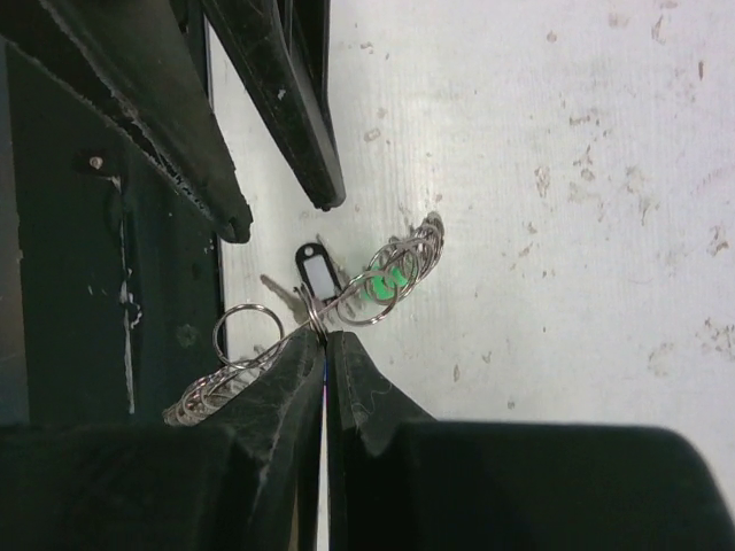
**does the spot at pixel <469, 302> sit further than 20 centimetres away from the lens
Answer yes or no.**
Yes.

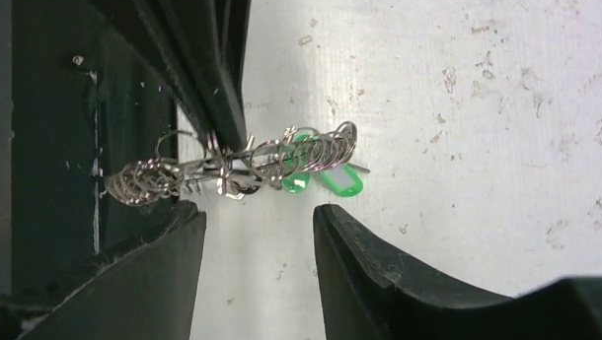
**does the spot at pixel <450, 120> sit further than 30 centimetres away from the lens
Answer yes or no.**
Yes.

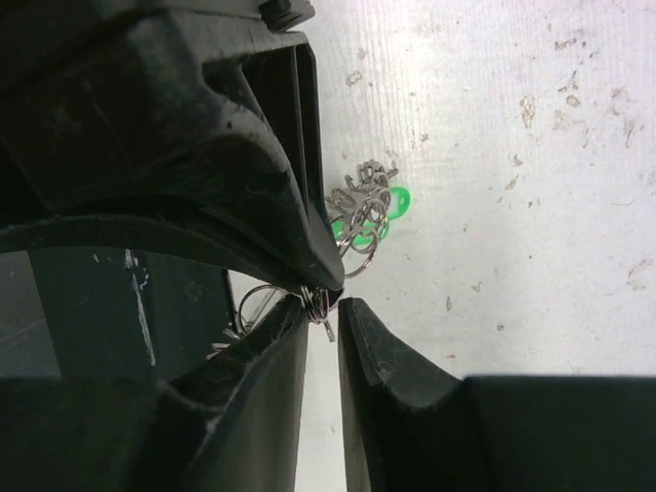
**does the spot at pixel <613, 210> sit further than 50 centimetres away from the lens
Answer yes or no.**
No.

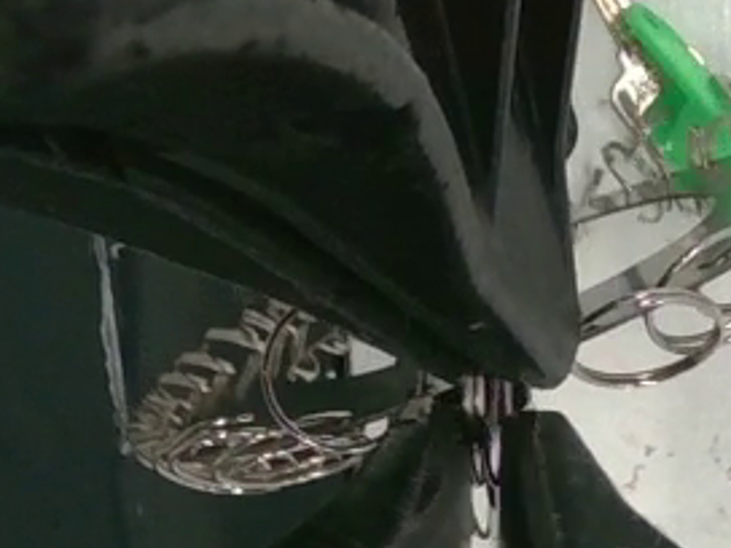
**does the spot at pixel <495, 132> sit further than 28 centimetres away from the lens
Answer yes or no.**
No.

